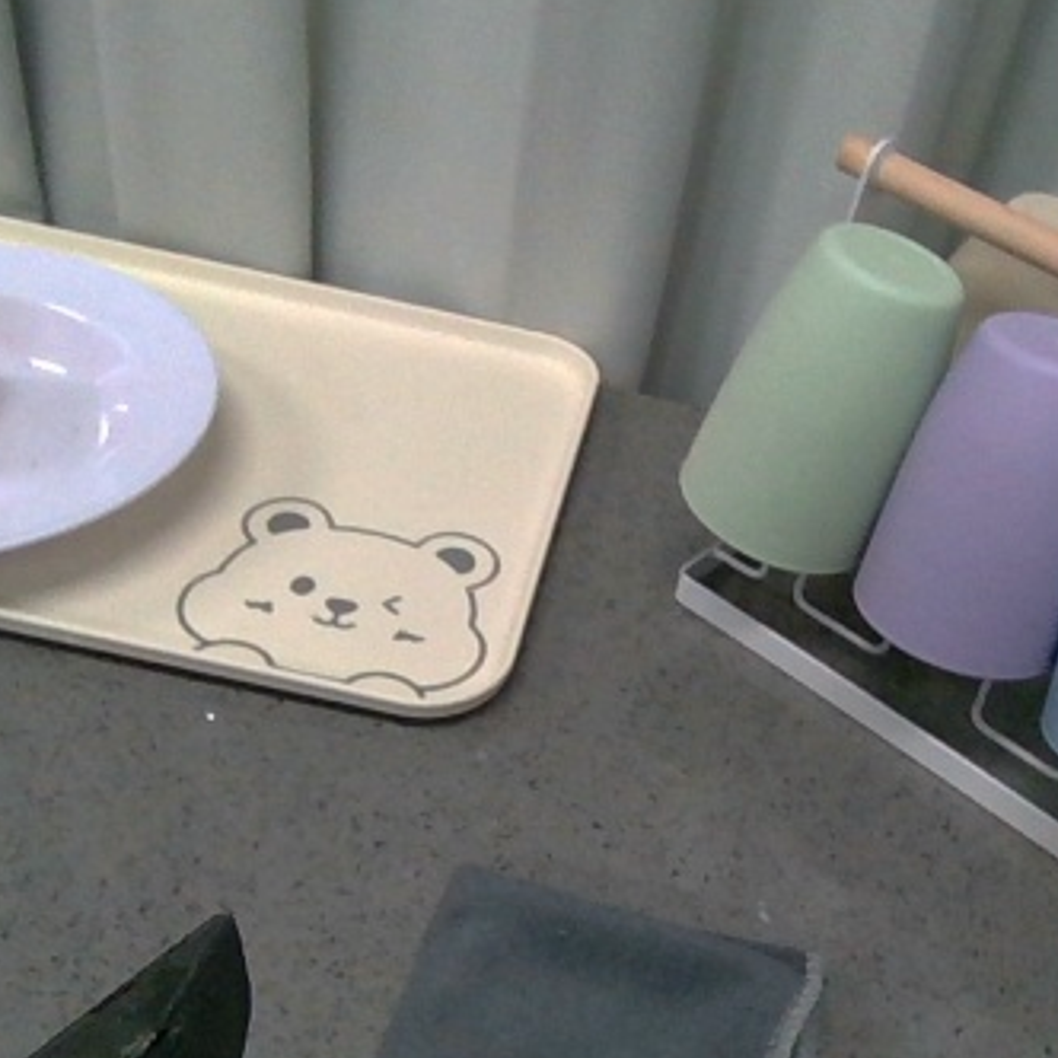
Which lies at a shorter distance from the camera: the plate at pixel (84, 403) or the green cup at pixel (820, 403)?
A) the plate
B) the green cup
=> B
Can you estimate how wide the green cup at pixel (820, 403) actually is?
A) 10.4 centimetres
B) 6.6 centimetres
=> B
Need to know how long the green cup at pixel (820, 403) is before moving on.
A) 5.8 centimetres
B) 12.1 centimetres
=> B
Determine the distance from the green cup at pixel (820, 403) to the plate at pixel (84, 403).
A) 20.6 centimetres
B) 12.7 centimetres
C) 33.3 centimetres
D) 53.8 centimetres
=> C
